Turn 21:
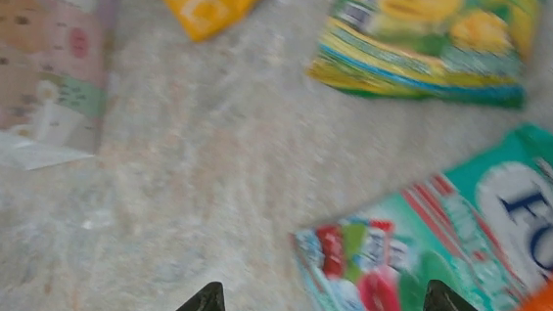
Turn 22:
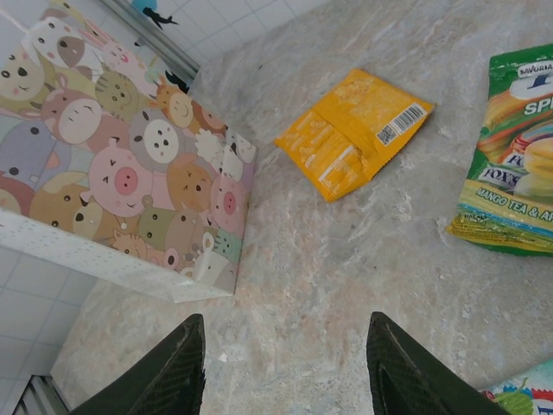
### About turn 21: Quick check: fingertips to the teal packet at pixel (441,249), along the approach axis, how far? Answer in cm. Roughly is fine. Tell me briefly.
Approximately 8 cm.

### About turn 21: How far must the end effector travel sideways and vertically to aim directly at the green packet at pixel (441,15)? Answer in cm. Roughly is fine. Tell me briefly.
6 cm right and 5 cm up in the gripper frame.

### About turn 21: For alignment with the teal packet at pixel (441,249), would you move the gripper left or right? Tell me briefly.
Confirmed: right.

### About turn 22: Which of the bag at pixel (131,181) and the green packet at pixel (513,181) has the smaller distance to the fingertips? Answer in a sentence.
The green packet is nearest.

